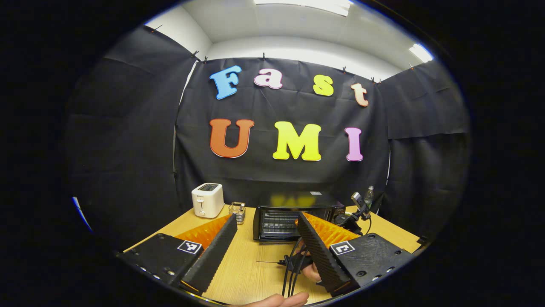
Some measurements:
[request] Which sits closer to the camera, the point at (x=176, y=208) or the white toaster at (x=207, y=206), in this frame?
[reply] The white toaster at (x=207, y=206) is closer.
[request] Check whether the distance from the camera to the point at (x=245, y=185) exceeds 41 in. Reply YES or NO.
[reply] NO
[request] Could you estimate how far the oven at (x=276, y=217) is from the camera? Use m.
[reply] About 0.541 m.
